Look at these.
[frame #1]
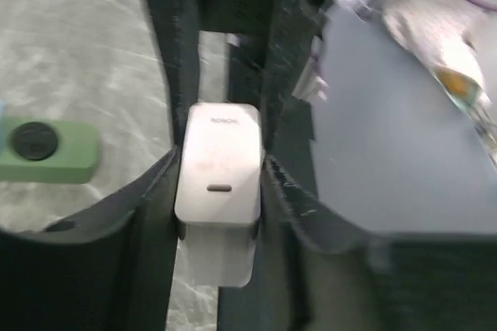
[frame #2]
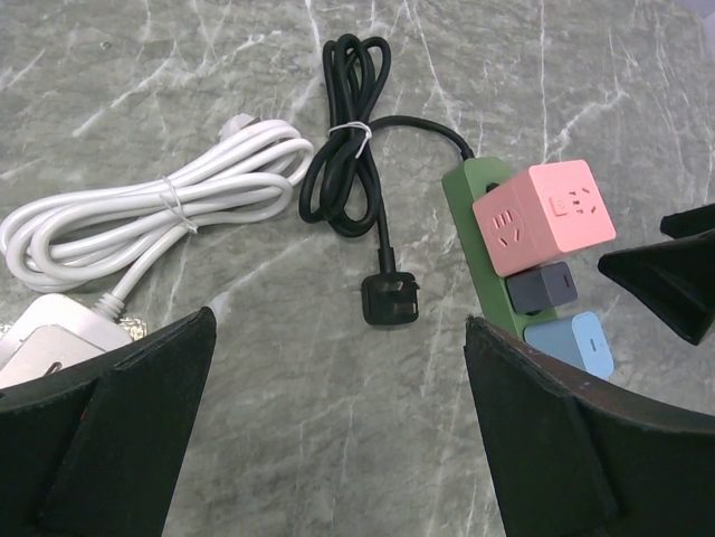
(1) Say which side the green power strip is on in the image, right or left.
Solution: right
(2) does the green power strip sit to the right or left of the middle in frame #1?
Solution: left
